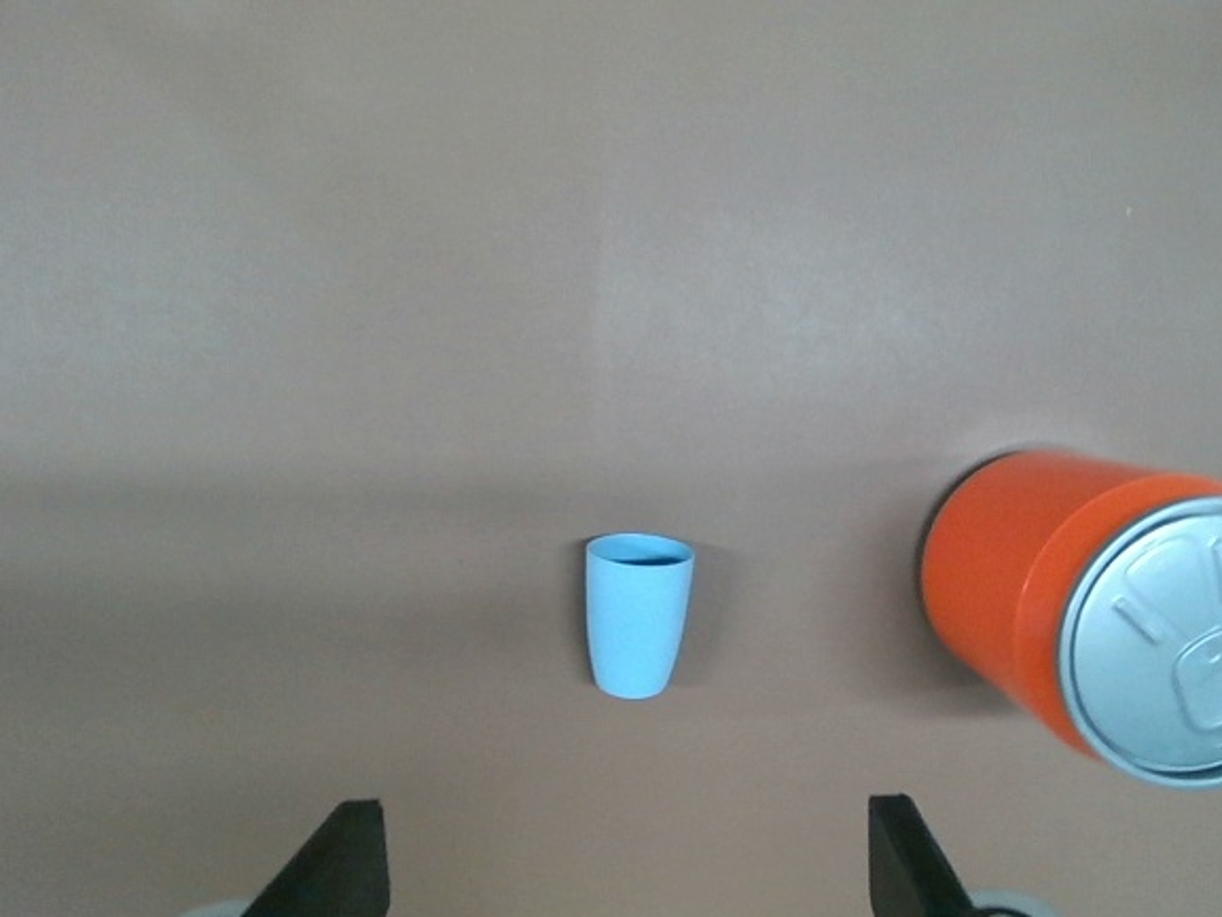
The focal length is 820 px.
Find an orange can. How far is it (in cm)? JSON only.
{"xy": [1159, 613], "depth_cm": 43.5}
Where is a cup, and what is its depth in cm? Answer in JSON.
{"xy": [638, 572], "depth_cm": 56.4}
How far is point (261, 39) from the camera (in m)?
0.557
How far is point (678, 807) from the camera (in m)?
0.662
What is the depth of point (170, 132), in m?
0.564
